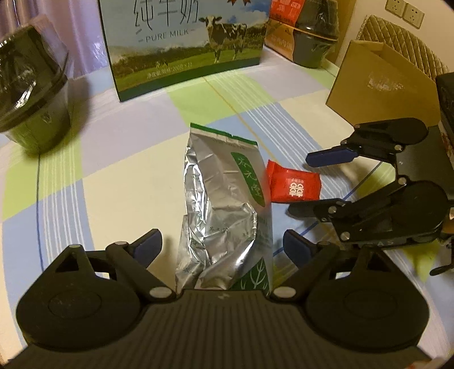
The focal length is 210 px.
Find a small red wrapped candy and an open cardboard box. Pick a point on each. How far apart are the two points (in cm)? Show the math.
Small red wrapped candy: at (293, 184), depth ≈ 20.0 cm
Open cardboard box: at (382, 90), depth ≈ 21.6 cm
Gap in the image plane ≈ 20.4 cm
Depth gap = 21.6 − 20.0 = 1.6 cm
Straight-line distance = √(gap in the image plane² + depth gap²) = √(20.4² + 1.6²) = 20.5 cm
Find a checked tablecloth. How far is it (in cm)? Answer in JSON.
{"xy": [127, 170], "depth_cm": 21.9}
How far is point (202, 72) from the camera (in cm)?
32.2
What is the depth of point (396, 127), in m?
0.15
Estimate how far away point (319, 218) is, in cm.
16.7
